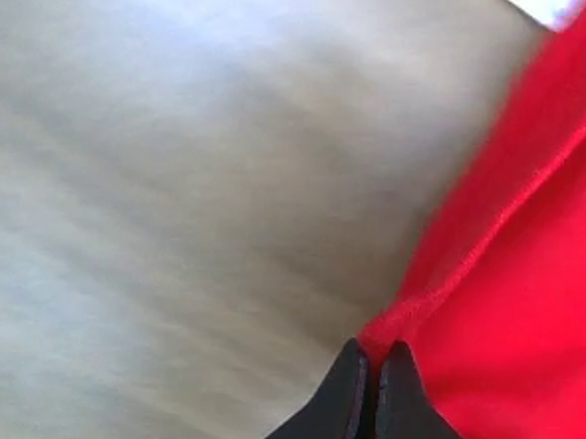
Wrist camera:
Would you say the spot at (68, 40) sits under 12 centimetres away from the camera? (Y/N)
N
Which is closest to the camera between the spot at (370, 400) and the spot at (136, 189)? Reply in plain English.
Looks like the spot at (370, 400).
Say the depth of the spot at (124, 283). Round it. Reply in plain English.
The camera is 17 centimetres from the spot at (124, 283).
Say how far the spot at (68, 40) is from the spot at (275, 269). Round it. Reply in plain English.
About 6 centimetres, straight-line.
